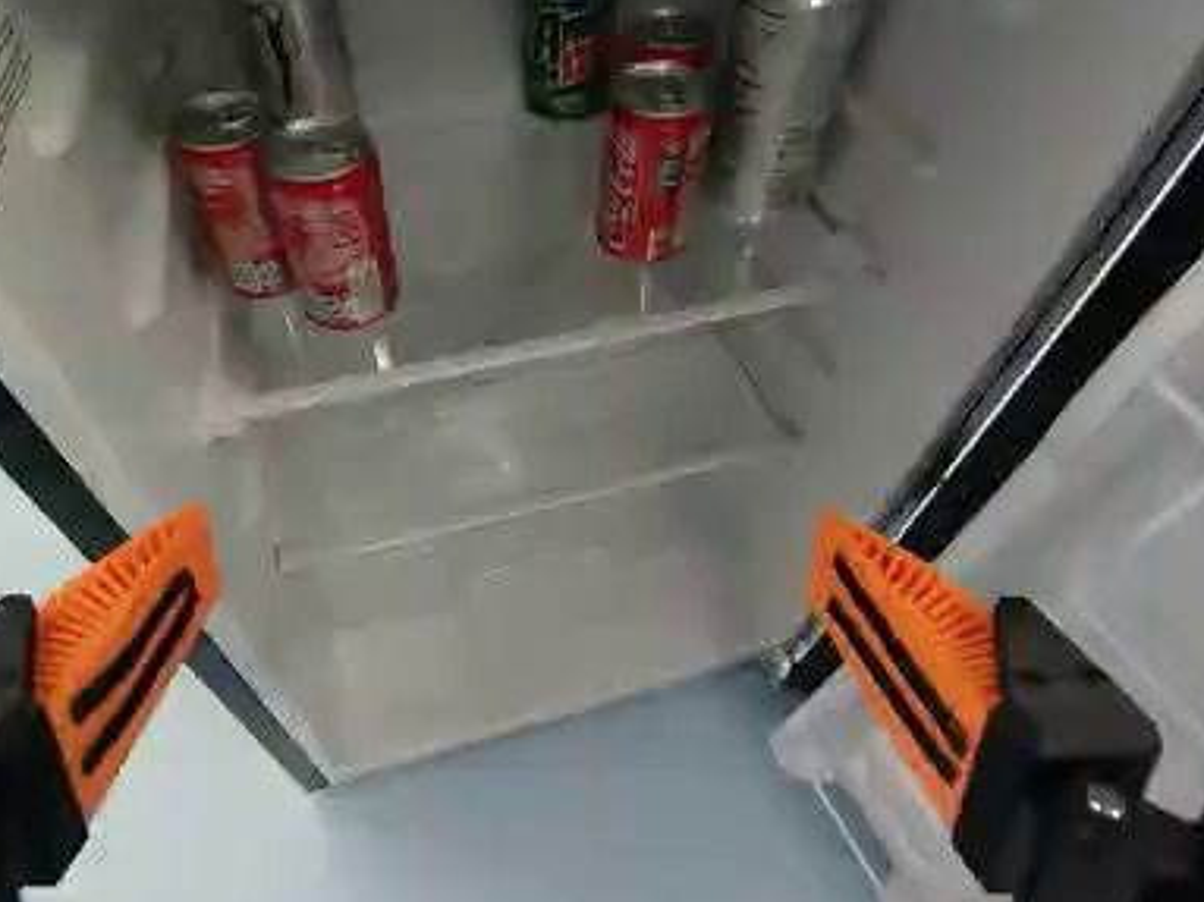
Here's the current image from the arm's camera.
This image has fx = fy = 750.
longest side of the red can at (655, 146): 110 millimeters.
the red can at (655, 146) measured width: 54 millimeters.
